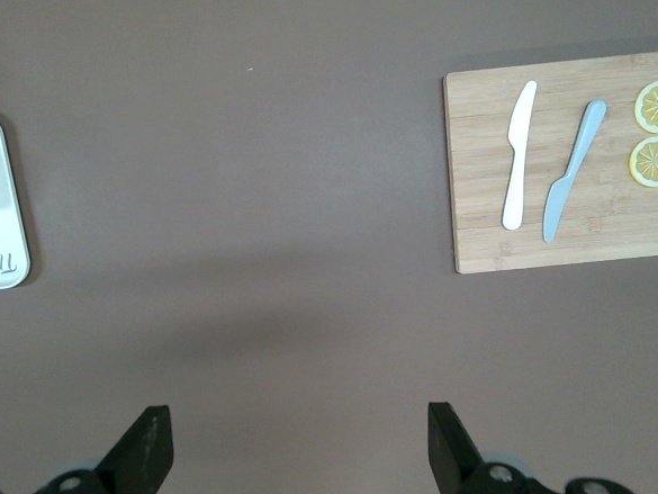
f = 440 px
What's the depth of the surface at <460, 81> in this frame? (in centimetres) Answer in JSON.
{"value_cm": 50.6}
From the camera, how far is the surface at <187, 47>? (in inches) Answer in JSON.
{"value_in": 20.4}
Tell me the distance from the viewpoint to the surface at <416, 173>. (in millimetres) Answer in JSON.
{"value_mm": 532}
